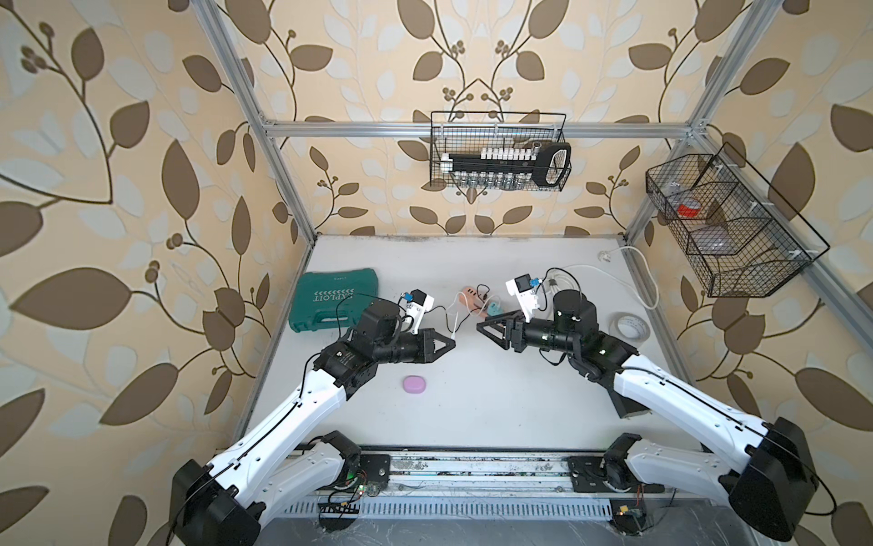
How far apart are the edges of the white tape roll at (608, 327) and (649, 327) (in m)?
0.113
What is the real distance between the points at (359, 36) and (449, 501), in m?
1.063
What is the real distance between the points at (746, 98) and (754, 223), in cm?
31.2
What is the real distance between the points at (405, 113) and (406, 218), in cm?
37.9
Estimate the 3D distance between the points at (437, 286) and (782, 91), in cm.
93.7
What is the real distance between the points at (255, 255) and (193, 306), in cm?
24.1
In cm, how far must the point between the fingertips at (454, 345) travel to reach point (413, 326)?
11.2
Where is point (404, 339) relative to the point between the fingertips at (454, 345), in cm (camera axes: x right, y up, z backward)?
-9.6, 3.0, 8.5
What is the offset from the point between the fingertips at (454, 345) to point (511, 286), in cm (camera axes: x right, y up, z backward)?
11.4, 13.0, 5.9
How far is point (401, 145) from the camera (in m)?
0.985
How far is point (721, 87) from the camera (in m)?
0.831
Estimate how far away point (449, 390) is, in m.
0.881
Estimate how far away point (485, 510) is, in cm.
71.0
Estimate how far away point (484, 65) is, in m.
0.823
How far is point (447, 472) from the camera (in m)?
0.761
